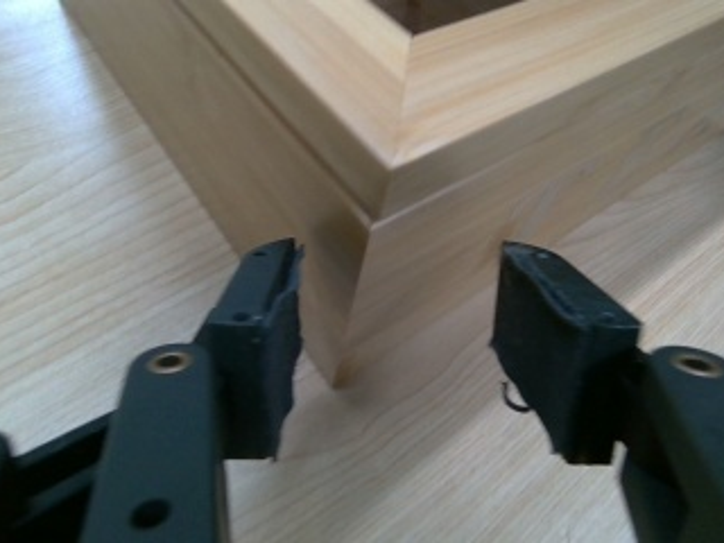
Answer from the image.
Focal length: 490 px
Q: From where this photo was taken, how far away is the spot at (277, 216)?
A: 4.4 inches
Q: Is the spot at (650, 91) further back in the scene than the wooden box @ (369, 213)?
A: yes
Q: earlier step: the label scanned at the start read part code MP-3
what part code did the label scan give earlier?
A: the label scan gave part code MP-3.
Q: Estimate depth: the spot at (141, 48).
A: 6.1 inches
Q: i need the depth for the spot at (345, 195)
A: 3.3 inches
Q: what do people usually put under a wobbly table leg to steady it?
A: a folded piece of paper or cardboard
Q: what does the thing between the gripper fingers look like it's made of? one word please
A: wood
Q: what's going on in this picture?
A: a gripper with two dark fingers is close to the corner of a light wooden box sitting on a pale wood-grain surface.
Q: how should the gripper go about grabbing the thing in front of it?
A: pinch one wall from above, gently
